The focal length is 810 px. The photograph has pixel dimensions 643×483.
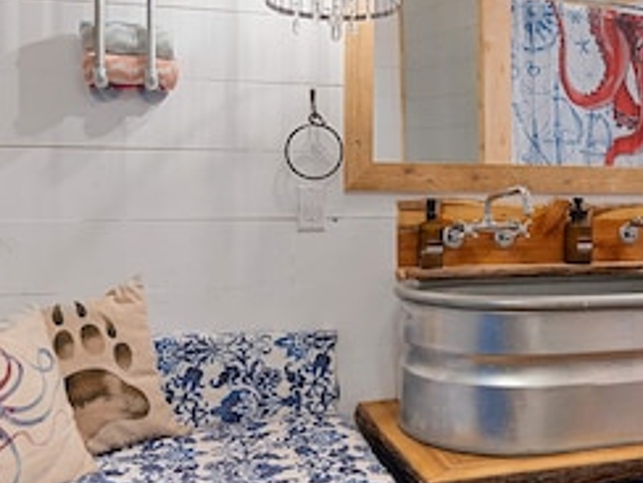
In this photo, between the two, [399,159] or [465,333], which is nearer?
[465,333]

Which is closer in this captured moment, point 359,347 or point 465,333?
point 465,333

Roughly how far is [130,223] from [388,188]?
72 cm

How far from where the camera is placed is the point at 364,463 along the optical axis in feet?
6.15

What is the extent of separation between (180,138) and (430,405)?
994mm

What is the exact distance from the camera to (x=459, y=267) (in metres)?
2.35

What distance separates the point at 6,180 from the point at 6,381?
663mm

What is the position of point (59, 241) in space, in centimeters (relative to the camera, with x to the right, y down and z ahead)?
(-67, 0, 225)

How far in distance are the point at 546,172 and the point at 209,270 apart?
1.06 m

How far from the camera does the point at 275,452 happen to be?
198 centimetres

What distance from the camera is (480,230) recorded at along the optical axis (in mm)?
2388

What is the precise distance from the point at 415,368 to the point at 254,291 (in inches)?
22.3

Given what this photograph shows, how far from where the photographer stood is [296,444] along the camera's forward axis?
2030 millimetres

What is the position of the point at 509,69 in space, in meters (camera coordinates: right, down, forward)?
(0.60, -0.54, 2.46)

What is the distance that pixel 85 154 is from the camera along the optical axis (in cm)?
225

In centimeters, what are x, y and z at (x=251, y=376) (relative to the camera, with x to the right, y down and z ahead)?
(-18, 37, 229)

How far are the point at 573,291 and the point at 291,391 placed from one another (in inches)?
34.8

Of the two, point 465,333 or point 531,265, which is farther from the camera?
point 531,265

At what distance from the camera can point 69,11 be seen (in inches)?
88.3

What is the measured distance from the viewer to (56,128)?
224 centimetres

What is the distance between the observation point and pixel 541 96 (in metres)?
2.48
